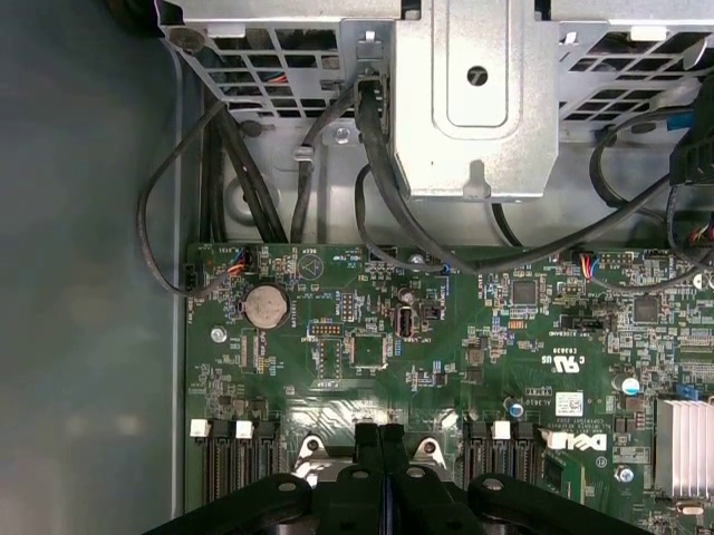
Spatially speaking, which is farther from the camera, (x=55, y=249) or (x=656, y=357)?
(x=656, y=357)

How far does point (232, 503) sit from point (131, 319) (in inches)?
3.82

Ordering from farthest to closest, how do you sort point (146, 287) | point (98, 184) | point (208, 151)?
point (208, 151), point (146, 287), point (98, 184)

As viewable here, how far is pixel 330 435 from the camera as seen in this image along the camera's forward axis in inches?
8.34

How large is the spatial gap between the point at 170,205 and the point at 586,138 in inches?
8.25

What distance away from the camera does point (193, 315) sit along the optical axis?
21.4 centimetres

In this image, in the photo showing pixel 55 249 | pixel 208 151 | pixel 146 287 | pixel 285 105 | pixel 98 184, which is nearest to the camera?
pixel 55 249

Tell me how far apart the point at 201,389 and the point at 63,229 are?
0.359ft

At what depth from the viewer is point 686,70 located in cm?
16.3

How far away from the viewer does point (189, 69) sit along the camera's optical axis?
8.24 inches

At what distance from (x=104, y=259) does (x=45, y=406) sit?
0.166 feet

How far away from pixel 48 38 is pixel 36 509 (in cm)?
13.2

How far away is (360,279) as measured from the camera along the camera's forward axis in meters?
0.21

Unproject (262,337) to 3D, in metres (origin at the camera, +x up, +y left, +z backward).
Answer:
(-0.031, 0.044, -0.213)

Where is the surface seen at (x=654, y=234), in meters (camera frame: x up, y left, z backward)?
(0.020, -0.155, -0.226)

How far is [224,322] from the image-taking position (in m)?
0.21

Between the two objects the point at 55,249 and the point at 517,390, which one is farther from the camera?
the point at 517,390

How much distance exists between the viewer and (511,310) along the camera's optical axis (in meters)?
0.21

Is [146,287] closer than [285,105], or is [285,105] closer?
[146,287]

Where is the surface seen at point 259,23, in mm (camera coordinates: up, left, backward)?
(76, 29, -135)

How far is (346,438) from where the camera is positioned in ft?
0.69

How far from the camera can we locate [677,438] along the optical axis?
0.649ft

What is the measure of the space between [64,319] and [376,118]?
0.12 metres
